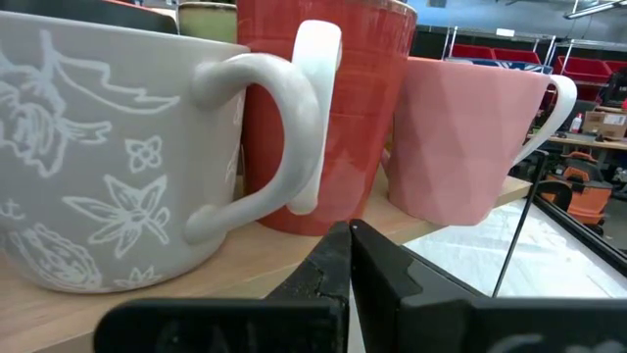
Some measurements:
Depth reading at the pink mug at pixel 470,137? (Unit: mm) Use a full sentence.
Relative to the camera, the pink mug at pixel 470,137 sits at a depth of 183 millimeters.
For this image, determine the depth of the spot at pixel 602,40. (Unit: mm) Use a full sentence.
The range from the camera to the spot at pixel 602,40 is 4103 millimeters.
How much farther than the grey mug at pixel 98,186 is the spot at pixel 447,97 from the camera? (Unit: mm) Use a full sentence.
How much farther the spot at pixel 447,97 is than the grey mug at pixel 98,186 from the camera: 86 millimeters.
